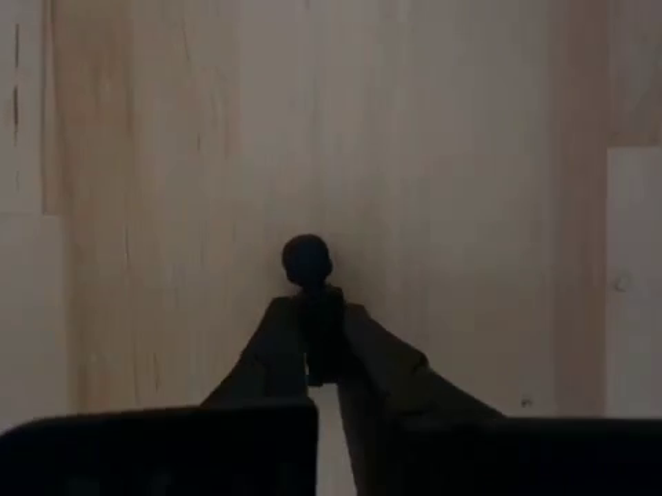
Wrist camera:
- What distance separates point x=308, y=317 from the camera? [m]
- Close to 0.10 meters.
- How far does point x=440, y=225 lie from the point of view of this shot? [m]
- It's about 0.11 meters away.
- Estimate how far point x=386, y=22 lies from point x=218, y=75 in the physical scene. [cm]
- I'd say 4 centimeters.
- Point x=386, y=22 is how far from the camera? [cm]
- Roughly 11 centimeters from the viewpoint.
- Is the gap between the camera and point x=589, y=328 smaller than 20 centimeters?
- yep
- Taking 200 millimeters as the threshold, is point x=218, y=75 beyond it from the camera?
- nope
